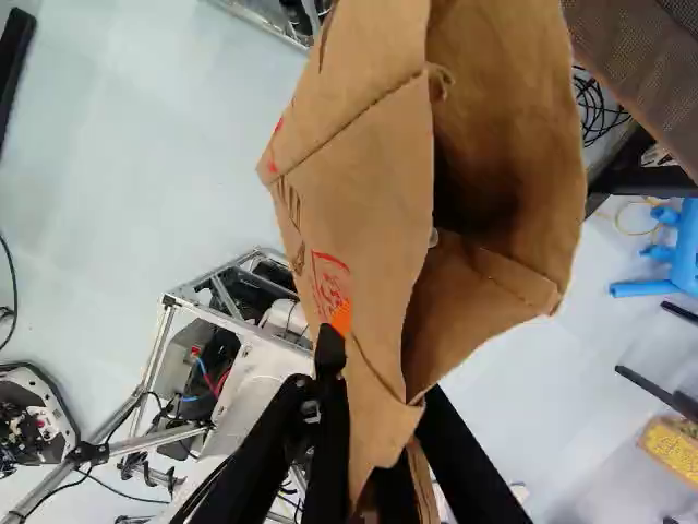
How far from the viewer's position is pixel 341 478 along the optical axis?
0.087 meters

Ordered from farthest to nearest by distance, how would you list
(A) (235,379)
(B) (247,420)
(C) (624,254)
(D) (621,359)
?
1. (D) (621,359)
2. (C) (624,254)
3. (A) (235,379)
4. (B) (247,420)

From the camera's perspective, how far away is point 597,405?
1.314m

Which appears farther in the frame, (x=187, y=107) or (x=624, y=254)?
(x=624, y=254)

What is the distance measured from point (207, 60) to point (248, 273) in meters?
0.762

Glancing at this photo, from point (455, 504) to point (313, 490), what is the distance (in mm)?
52

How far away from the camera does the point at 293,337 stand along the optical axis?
63.7cm

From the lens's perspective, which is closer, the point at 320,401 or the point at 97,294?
the point at 320,401

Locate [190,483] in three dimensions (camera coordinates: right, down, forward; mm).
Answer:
(-230, 288, 349)

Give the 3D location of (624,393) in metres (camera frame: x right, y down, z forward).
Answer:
(1.369, 0.622, 1.294)

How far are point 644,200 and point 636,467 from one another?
161.0 centimetres

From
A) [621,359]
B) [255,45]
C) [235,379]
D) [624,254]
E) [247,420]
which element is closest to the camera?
[247,420]

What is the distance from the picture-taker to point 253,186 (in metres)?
0.993

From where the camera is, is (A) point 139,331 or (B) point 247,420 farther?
(A) point 139,331

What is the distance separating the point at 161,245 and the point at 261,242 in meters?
0.408

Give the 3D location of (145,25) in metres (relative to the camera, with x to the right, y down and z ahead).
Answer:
(-0.718, -0.833, 0.838)

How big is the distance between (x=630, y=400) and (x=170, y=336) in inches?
81.46

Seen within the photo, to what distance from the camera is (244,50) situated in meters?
0.864

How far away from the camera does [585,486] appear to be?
4.891 ft

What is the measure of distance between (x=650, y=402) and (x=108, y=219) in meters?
2.724

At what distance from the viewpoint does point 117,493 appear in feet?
4.821

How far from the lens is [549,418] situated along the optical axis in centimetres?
133.0

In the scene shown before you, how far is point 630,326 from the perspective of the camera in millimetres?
1183
